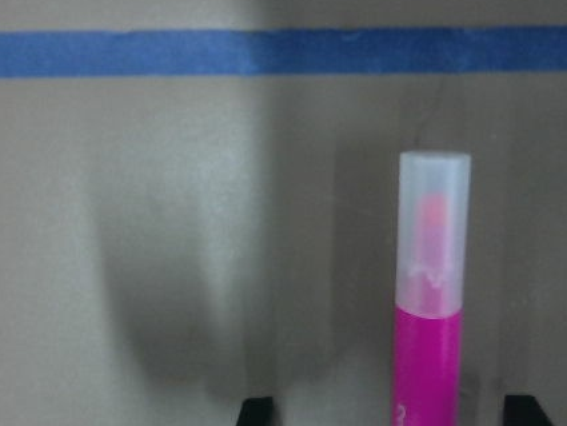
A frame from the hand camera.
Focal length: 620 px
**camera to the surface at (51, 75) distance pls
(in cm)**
14.3 cm from the camera.

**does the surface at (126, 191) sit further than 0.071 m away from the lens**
yes

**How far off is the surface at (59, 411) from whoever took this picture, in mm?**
Somewhere near 161 mm.

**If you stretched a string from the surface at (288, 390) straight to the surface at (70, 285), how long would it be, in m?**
Around 0.059 m, point to point.

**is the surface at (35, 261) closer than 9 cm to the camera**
no

